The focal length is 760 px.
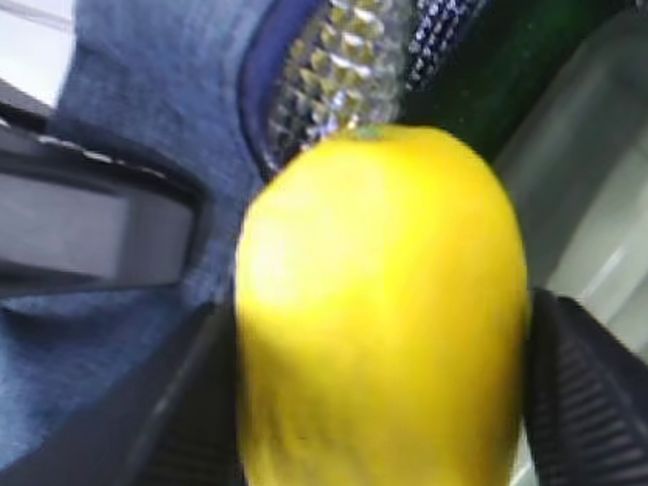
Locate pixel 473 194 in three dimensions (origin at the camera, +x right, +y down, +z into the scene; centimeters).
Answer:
(2.1, -0.7, 10.7)

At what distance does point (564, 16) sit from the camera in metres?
0.210

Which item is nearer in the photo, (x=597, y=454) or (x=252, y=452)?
(x=597, y=454)

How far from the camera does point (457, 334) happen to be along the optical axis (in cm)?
10.4

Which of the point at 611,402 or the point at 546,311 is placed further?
the point at 546,311

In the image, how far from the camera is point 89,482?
0.245 feet

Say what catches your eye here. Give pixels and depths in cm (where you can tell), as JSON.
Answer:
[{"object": "cucumber", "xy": [516, 36]}, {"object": "lemon", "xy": [381, 347], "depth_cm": 10.1}]

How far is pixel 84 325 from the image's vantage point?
0.170 metres

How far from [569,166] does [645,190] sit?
0.021 metres

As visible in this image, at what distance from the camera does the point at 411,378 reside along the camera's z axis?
0.102 m

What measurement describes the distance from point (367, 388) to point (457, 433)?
14 millimetres

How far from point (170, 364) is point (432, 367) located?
0.034 meters

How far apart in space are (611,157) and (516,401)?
0.080 meters

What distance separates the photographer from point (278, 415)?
0.357ft

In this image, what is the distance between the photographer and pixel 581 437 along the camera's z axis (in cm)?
9.3

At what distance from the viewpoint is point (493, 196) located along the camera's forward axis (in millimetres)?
111

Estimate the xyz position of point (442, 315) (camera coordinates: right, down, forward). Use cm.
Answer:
(1.6, 1.0, 10.2)
